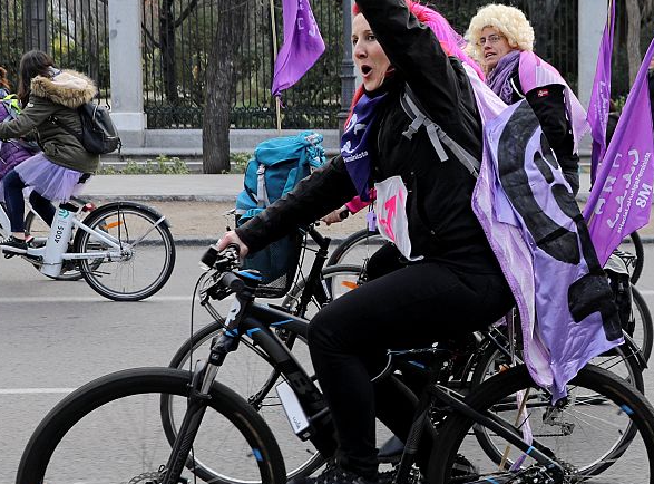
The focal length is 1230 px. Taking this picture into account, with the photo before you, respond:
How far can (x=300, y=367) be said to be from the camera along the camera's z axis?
370 centimetres

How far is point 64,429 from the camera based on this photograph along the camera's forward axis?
3.37 m

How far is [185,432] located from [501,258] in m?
1.02

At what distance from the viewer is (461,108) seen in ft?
11.5

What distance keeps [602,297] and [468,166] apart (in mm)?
533

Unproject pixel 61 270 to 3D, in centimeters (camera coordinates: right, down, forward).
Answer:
(-192, 21, 892)

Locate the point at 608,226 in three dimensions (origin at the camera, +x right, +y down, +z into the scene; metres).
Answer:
(0.88, -0.05, 3.85)

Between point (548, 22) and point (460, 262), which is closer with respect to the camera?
point (460, 262)

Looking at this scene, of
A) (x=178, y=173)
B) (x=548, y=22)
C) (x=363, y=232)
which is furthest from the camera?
(x=548, y=22)

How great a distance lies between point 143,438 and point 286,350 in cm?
49

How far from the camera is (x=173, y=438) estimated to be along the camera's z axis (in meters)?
3.55

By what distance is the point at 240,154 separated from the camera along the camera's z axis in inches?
790

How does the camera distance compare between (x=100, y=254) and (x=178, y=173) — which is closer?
(x=100, y=254)

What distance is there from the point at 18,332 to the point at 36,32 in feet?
48.8

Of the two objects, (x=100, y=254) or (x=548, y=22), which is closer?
(x=100, y=254)

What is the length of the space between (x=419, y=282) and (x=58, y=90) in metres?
5.83

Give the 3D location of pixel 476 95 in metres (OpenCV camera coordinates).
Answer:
(0.43, -0.42, 3.56)

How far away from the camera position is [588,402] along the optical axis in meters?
3.73

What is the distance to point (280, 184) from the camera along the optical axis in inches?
221

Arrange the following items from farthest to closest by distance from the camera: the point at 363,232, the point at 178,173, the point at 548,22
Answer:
the point at 548,22, the point at 178,173, the point at 363,232

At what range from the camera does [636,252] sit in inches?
350

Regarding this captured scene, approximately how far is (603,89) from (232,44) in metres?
13.5

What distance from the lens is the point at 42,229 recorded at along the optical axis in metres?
9.13
